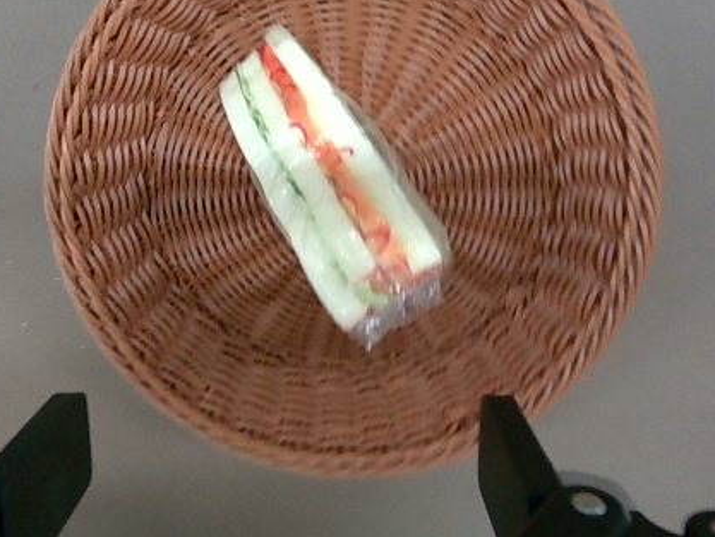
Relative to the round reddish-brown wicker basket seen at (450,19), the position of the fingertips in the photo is lower.
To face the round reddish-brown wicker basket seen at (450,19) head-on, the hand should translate 0.070 m right and 0.109 m up.
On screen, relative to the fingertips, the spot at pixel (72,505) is lower.
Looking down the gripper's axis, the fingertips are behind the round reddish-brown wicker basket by 0.194 m.
